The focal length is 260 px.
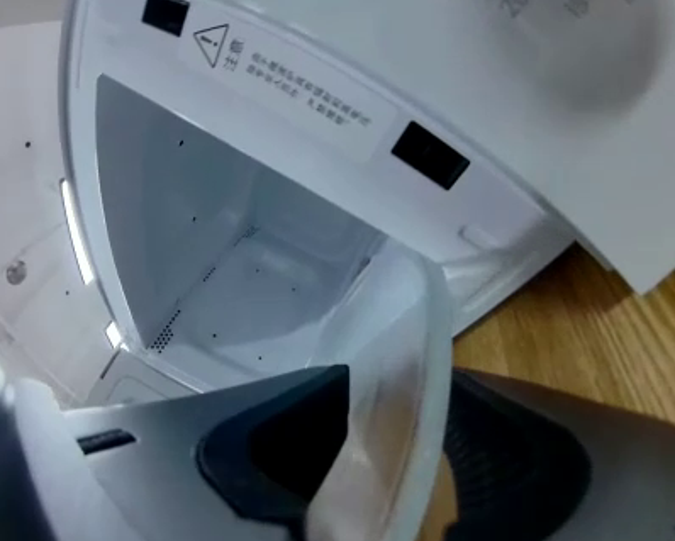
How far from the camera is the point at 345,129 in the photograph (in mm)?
67

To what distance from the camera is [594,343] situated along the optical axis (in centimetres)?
6.2

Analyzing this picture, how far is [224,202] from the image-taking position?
1.074 ft

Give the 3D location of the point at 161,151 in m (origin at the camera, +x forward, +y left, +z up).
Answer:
(0.184, 0.147, 0.091)

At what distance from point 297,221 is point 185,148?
209 mm

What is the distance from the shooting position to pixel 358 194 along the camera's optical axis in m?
0.080

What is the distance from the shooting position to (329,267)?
43.3 centimetres

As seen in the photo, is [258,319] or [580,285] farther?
[258,319]

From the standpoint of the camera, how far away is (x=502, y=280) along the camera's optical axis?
0.283 ft

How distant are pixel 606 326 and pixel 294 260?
40.5 cm

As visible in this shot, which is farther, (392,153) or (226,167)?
(226,167)

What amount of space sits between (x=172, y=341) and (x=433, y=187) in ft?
1.041

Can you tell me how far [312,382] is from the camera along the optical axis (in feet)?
0.267

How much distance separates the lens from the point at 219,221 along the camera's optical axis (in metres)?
0.337

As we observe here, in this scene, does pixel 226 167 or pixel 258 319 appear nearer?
pixel 226 167

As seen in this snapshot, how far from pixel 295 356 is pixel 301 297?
0.099 m

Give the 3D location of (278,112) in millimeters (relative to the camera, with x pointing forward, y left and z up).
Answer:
(69, 19, 46)

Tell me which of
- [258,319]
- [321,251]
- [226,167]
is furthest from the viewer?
[321,251]

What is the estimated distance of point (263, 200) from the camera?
385 mm

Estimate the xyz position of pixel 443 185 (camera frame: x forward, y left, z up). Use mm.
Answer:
(70, -31, 26)

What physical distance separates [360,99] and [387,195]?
0.030 m

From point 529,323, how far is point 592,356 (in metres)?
0.035

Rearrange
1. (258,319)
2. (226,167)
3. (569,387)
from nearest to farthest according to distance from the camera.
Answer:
(569,387)
(226,167)
(258,319)
